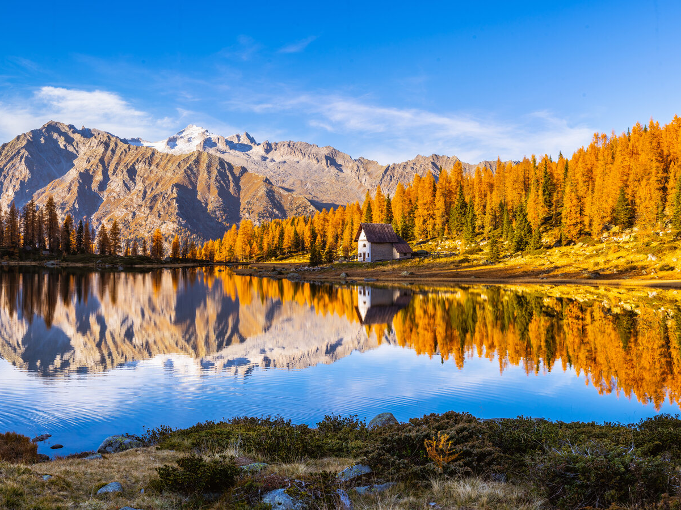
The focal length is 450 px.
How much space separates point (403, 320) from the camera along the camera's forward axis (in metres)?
34.8

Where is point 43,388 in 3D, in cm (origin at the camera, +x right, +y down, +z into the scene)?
(-1125, 508, 1679)

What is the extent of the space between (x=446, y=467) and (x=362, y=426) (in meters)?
4.14

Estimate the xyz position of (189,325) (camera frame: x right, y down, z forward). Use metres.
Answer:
(-11.73, 5.52, 34.60)

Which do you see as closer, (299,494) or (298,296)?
(299,494)

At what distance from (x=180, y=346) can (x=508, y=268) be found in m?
63.0

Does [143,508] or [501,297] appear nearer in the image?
[143,508]

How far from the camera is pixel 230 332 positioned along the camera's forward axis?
32114 millimetres

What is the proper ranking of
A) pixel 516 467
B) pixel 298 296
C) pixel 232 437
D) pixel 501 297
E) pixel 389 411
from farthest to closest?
pixel 298 296 > pixel 501 297 > pixel 389 411 > pixel 232 437 > pixel 516 467

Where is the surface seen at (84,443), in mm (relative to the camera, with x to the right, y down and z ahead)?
(-6810, 5046, 11800)

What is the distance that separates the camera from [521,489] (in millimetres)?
7408

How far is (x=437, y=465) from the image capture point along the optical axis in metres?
8.14

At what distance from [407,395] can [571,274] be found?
194 ft

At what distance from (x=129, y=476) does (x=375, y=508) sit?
4.81 metres

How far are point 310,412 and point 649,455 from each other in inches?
361

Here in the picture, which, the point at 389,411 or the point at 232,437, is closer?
the point at 232,437

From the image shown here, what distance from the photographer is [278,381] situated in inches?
731

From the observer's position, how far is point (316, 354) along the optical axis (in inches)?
966

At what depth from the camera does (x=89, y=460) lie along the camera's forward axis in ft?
31.1

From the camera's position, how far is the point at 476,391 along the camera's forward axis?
16.7 m

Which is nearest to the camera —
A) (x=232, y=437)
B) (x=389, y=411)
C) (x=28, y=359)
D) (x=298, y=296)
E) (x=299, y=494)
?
(x=299, y=494)

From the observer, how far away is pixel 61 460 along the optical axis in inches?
381

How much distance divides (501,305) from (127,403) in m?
32.7
